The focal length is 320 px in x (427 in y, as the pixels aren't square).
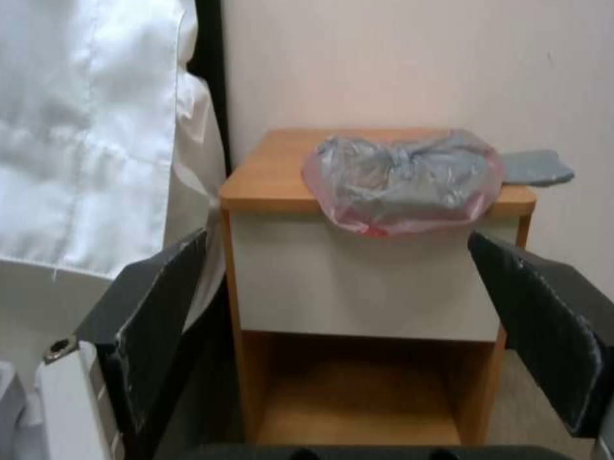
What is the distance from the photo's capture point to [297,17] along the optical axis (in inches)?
24.54

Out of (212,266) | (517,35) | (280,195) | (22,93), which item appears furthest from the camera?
(517,35)

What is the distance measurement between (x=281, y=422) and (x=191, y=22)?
1.807ft

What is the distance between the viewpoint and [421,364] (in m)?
0.687

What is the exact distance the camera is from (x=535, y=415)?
66.6cm

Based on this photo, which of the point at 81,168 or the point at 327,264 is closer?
the point at 81,168

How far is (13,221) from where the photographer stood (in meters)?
0.133

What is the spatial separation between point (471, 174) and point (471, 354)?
0.835 feet

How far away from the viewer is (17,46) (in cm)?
12.6

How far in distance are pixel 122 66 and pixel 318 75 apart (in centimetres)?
55.7

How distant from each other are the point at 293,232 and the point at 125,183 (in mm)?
266

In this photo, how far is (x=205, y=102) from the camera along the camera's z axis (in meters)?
0.486

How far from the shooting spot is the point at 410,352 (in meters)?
0.714

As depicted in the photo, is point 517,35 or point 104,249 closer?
point 104,249

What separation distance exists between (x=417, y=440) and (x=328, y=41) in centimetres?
59.3

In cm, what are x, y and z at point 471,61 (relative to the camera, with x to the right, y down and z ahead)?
(32.4, -25.0, 61.7)

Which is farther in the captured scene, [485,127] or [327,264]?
[485,127]

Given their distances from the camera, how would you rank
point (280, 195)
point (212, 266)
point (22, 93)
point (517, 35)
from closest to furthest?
point (22, 93)
point (280, 195)
point (212, 266)
point (517, 35)

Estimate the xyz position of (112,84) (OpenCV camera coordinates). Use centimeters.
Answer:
(-8.6, -4.8, 13.9)

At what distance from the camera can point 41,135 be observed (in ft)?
0.440

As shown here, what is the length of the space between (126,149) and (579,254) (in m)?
0.908

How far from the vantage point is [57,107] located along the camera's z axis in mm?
135

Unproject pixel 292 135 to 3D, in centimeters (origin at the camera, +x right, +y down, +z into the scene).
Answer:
(-3.0, -14.4, 64.6)
